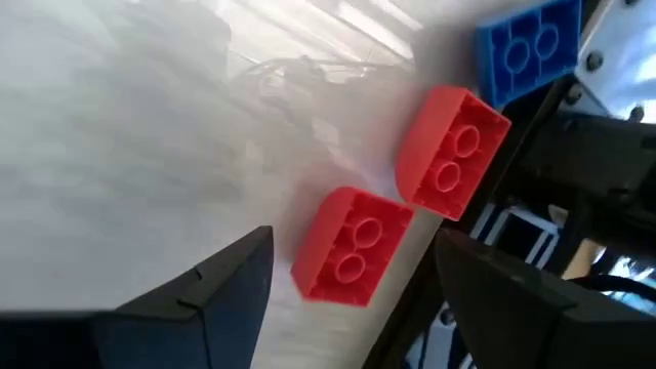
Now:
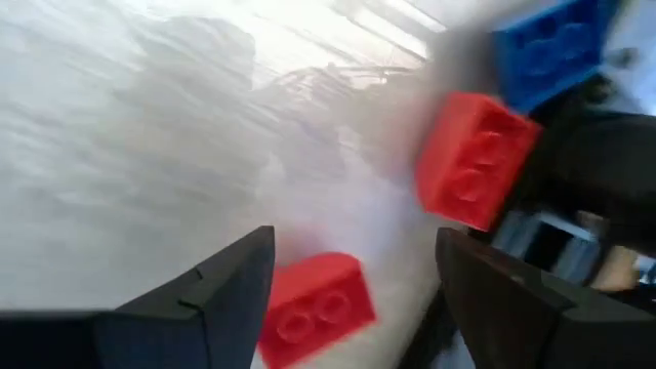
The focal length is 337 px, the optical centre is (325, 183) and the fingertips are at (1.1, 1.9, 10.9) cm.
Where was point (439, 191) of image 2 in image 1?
[418, 182]
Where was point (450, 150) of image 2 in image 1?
[430, 142]
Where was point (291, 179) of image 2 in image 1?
[274, 168]
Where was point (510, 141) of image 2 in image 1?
[486, 136]
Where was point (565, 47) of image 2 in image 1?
[540, 47]
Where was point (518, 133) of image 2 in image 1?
[493, 128]
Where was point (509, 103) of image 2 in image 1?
[487, 98]
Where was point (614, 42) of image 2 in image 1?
[587, 44]
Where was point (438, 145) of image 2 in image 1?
[418, 137]
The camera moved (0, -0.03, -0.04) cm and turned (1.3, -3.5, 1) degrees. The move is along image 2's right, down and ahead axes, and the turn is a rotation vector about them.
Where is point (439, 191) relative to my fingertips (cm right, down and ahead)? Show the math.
Match in image 1: (418, 182)
Lens distortion: small
Corrected for the turn = (418, 182) rotated by (-1.3, 3.5, -1) degrees = (441, 188)
Disparity in y = 188 - 191 = -3 px, too small to triangulate
Depth by eye ≈ 13.4 cm
Right of the camera = (x - centre x) × depth / focal length = (439 - 325) × 13.4 / 337 = 4.5 cm
Down from the camera = (y - centre y) × depth / focal length = (191 - 183) × 13.4 / 337 = 0.3 cm
Offset = (right, down, depth) - fingertips = (4.5, 0.3, 13.4) - (1.1, 1.9, 10.9) = (3.4, -1.6, 2.5) cm
Between the fingers? no
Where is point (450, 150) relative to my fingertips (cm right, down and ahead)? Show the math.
Match in image 1: (430, 142)
Lens distortion: small
Corrected for the turn = (430, 142) rotated by (-1.3, 3.5, -1) degrees = (452, 147)
Disparity in y = 147 - 150 = -3 px, too small to triangulate
Depth by eye ≈ 13.3 cm
Right of the camera = (x - centre x) × depth / focal length = (450 - 325) × 13.3 / 337 = 4.9 cm
Down from the camera = (y - centre y) × depth / focal length = (150 - 183) × 13.3 / 337 = -1.3 cm
Offset = (right, down, depth) - fingertips = (4.9, -1.3, 13.3) - (1.1, 1.9, 10.9) = (3.8, -3.2, 2.4) cm
Between the fingers? no
